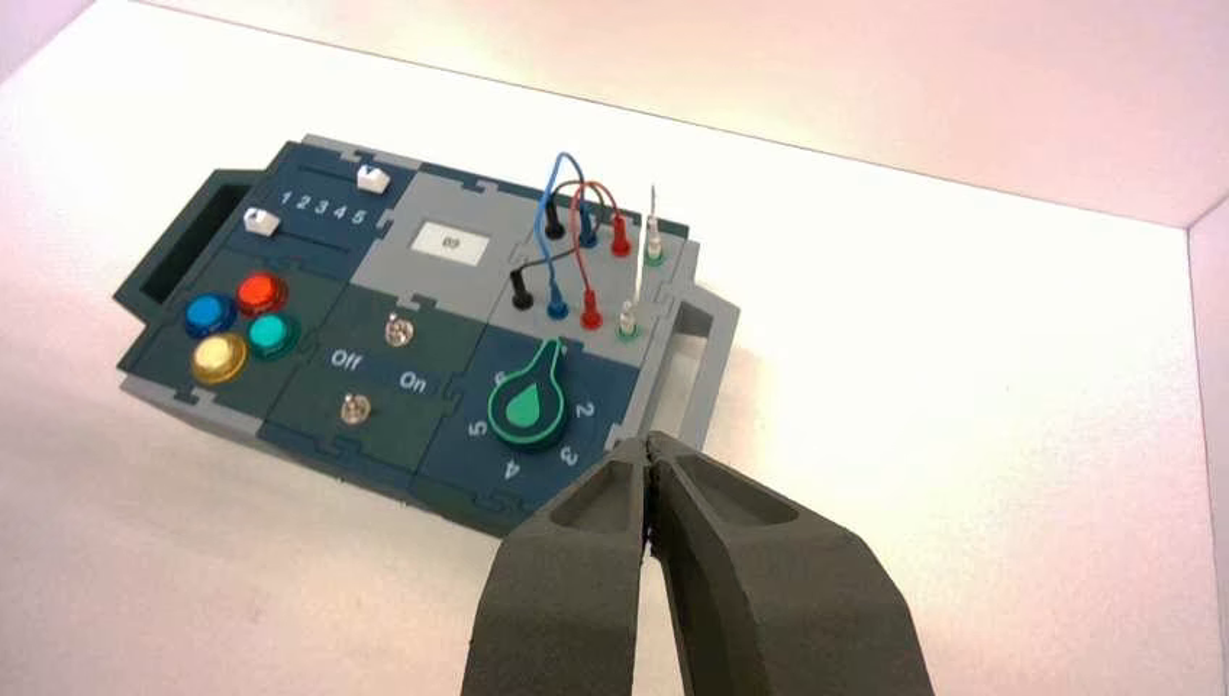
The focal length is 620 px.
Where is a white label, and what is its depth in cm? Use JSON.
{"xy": [441, 239], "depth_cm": 41.2}
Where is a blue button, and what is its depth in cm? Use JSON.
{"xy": [210, 311], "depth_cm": 38.4}
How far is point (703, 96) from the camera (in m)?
0.54
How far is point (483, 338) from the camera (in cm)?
37.8
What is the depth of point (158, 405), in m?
0.37
